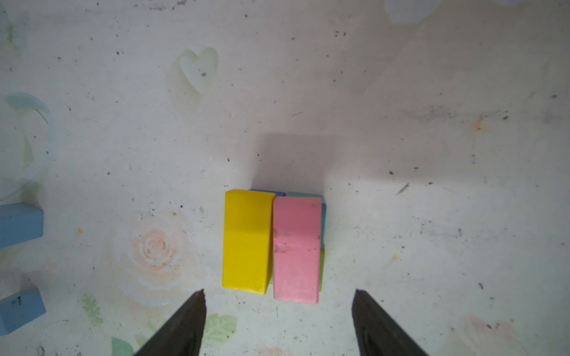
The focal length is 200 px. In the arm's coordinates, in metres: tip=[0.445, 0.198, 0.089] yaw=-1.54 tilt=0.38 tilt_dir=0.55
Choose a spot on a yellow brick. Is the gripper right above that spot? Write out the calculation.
Yellow brick: pixel (248, 246)
Where the gripper would land: (286, 269)
Error right in the image ≈ -0.025 m
Error up in the image ≈ 0.012 m
Image right, in the arm's axes = (cos(yaw), sin(yaw)) = (cos(-1.54), sin(-1.54)) = (0.031, -1.000)
Image up, in the arm's axes = (-sin(yaw), cos(yaw)) = (1.000, 0.031)
Move = error right · image right + error up · image up = -0.025 · (0.031, -1.000) + 0.012 · (1.000, 0.031) = (0.011, 0.025) m
Goal = tip + move = (0.445, 0.198) + (0.011, 0.025) = (0.456, 0.223) m
Distance to move = √(0.011² + 0.025²) = 0.027 m
Lined up (within 0.02 m)? 0.027 ≥ 0.02, so no
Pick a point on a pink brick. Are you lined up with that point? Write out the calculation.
Pink brick: pixel (295, 211)
Where the gripper would land: (286, 269)
Error right in the image ≈ 0.005 m
Error up in the image ≈ 0.034 m
Image right, in the arm's axes = (cos(yaw), sin(yaw)) = (cos(-1.54), sin(-1.54)) = (0.031, -1.000)
Image up, in the arm's axes = (-sin(yaw), cos(yaw)) = (1.000, 0.031)
Move = error right · image right + error up · image up = 0.005 · (0.031, -1.000) + 0.034 · (1.000, 0.031) = (0.034, -0.004) m
Goal = tip + move = (0.445, 0.198) + (0.034, -0.004) = (0.479, 0.194) m
Distance to move = √(0.034² + (-0.004)²) = 0.034 m
Lined up (within 0.02 m)? 0.034 ≥ 0.02, so no
